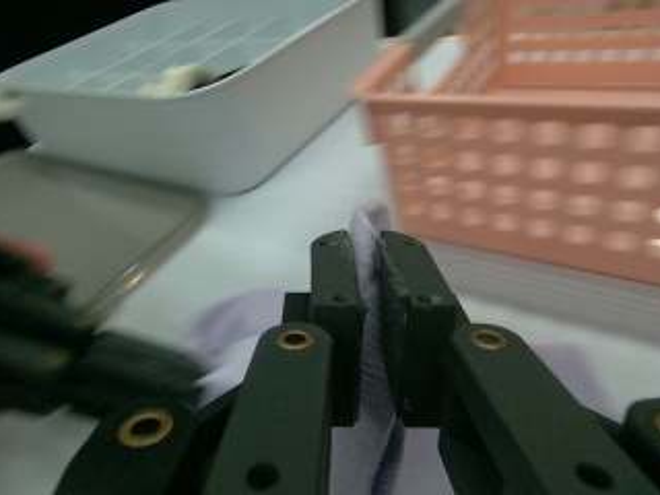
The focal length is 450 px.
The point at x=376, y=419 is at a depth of 9.1 cm.
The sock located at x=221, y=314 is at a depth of 22.1 cm.
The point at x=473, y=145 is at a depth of 18.2 cm.
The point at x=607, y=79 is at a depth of 31.1 cm.
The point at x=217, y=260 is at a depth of 26.7 cm.
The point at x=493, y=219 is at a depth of 20.3 cm.
